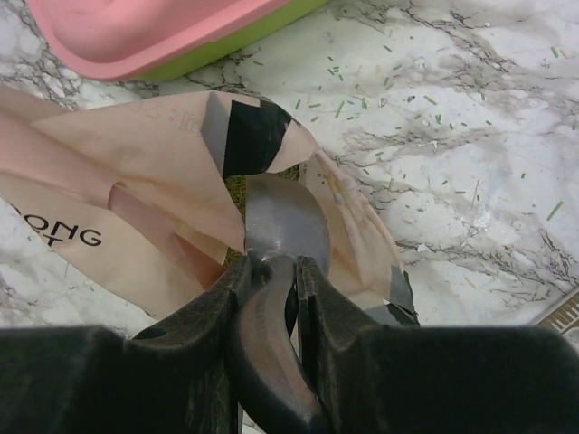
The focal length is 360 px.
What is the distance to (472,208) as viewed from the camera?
30.1 cm

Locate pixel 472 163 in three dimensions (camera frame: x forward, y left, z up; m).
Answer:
(0.301, -0.154, 0.047)

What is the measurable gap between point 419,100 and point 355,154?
0.07 m

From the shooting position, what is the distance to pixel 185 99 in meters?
0.16

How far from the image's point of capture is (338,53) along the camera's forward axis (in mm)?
324

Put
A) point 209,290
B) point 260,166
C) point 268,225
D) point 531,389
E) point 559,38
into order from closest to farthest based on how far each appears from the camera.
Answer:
1. point 531,389
2. point 209,290
3. point 268,225
4. point 260,166
5. point 559,38

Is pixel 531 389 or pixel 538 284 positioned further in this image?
pixel 538 284

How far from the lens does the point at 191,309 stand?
9.0 centimetres

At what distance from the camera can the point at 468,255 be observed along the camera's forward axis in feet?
0.99

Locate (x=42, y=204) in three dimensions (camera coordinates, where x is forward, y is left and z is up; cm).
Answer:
(13.7, 9.7, 0.5)

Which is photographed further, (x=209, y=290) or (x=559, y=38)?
(x=559, y=38)

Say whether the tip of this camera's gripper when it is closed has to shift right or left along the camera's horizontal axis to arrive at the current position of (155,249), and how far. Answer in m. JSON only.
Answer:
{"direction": "left", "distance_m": 0.052}

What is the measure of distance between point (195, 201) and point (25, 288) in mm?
376

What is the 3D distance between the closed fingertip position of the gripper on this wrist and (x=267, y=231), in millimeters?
14

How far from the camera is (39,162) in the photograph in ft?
0.43

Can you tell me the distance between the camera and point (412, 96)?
0.31 metres

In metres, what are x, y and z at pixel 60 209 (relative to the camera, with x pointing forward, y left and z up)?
(0.140, 0.091, 0.004)

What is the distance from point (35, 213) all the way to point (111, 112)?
0.05 meters

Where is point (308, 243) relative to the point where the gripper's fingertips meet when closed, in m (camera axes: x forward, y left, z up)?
(0.007, -0.014, 0.007)

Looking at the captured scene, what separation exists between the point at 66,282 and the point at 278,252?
354 millimetres

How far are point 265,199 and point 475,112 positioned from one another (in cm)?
23.3

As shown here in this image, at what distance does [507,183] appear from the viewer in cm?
29.5

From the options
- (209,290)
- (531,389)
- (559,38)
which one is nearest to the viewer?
(531,389)

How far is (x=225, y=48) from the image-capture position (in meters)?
0.32

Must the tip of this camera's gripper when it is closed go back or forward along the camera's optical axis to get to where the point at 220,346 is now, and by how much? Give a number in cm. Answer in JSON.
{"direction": "back", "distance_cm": 7.2}

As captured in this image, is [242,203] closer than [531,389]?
No

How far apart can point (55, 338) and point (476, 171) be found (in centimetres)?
32.6
